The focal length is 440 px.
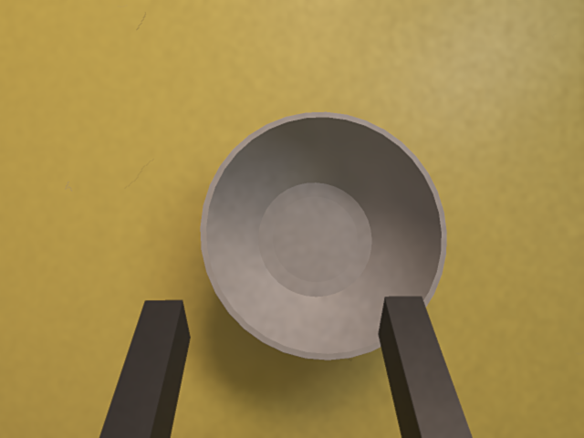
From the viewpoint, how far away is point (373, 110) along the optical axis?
0.956 feet

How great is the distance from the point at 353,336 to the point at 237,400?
79 mm

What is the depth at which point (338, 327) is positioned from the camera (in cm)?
24.5

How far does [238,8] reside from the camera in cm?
29.3

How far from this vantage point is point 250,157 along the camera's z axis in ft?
0.80

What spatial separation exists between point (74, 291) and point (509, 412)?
27.1 cm

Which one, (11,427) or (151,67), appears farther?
(151,67)

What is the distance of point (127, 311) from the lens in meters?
0.26

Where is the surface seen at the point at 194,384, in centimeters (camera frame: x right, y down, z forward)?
(-5.6, 9.5, 25.2)

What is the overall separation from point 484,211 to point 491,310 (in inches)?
2.53

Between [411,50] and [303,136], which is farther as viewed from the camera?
[411,50]

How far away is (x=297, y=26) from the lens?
0.969 ft

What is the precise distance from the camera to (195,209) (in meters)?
0.27

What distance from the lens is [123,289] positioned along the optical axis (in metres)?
0.26

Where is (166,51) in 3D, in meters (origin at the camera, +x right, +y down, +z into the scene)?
(-0.081, -0.108, 0.283)

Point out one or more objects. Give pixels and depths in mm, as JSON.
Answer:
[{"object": "bowl", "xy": [320, 233], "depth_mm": 270}]

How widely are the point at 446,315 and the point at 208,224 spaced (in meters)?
0.16
